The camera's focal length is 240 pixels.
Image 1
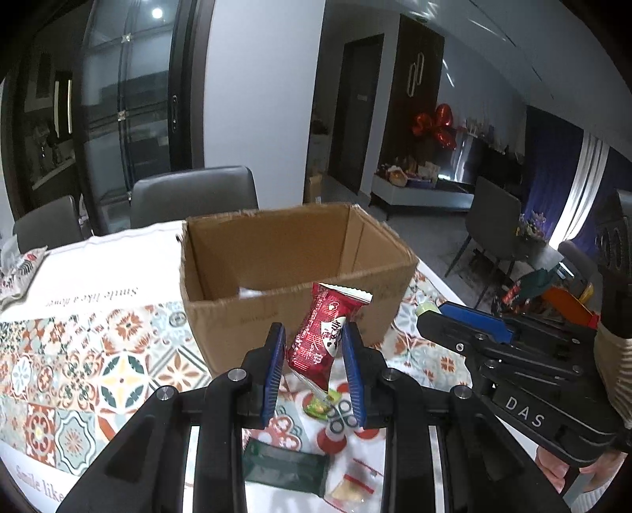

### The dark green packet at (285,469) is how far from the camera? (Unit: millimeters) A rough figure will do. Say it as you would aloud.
One hundred eighty-two millimetres

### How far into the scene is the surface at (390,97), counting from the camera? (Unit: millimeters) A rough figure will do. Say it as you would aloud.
One thousand nine hundred thirty millimetres

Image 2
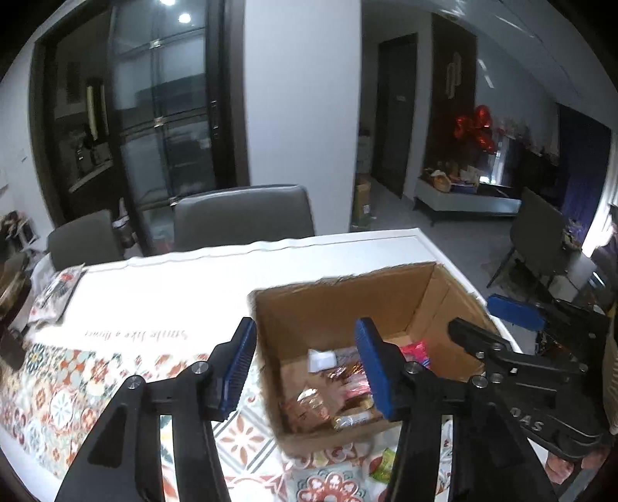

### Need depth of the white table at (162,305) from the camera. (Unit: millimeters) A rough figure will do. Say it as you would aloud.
Four hundred eight millimetres

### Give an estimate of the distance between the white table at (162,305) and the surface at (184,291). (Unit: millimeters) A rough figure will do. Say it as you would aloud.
Fifty-six millimetres

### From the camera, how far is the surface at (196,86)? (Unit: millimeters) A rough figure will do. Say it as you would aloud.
Nine hundred ten millimetres

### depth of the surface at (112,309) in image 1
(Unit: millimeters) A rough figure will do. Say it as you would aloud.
Three hundred fifteen millimetres

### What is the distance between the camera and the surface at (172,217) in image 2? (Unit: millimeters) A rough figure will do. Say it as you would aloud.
One thousand three hundred seventy-three millimetres

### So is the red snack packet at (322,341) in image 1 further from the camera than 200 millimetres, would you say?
No

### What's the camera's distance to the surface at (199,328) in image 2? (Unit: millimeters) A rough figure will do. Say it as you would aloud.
Three hundred seventy-four millimetres

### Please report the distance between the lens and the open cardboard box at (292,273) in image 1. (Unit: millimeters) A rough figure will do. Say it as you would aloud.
Three hundred seventy-seven millimetres

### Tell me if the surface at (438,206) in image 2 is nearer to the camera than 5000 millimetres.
Yes

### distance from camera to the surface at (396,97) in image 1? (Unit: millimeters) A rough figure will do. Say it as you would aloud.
One thousand nine hundred twelve millimetres

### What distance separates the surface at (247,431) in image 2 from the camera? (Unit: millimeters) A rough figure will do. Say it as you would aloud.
Two hundred forty-two millimetres

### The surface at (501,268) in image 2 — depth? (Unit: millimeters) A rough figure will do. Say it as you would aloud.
One thousand two hundred ninety-five millimetres

